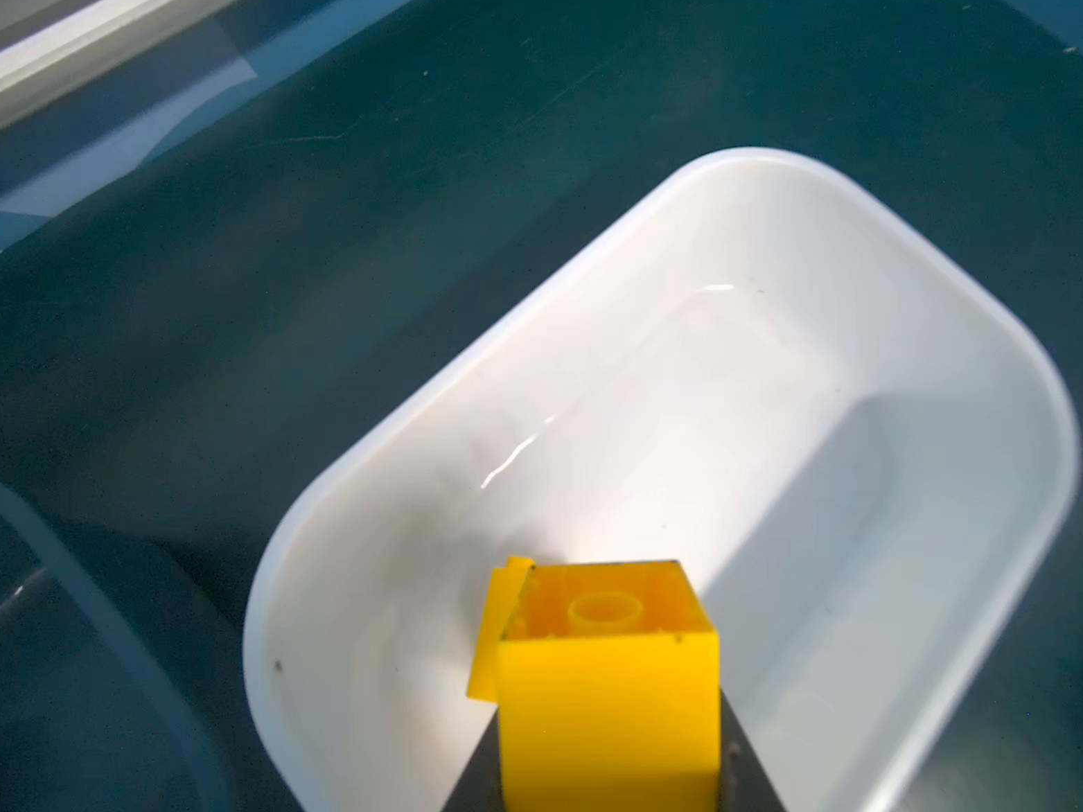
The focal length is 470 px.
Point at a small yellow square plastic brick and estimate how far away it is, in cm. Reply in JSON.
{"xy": [610, 643], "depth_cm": 6.3}
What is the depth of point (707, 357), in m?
0.217
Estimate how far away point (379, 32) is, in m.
0.257
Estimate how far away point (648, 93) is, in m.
0.260
